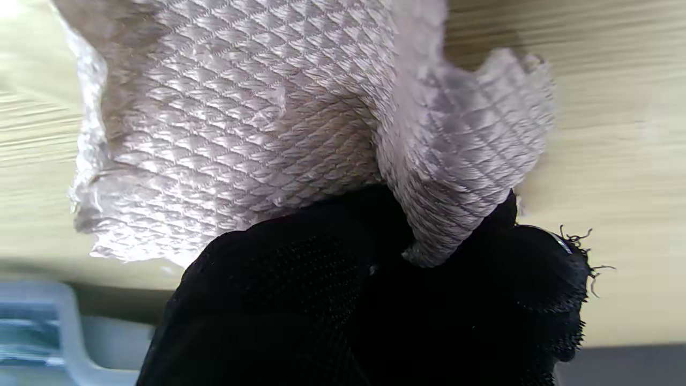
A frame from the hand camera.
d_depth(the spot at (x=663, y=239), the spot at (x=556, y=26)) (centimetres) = 8.7
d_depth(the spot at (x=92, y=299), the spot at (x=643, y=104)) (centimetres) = 14.0
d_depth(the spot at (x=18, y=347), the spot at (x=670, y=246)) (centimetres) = 7.7
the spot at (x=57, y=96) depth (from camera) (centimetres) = 8.3
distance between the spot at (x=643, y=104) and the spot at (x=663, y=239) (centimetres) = 12.1
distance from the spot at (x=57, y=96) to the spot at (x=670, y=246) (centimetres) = 28.4
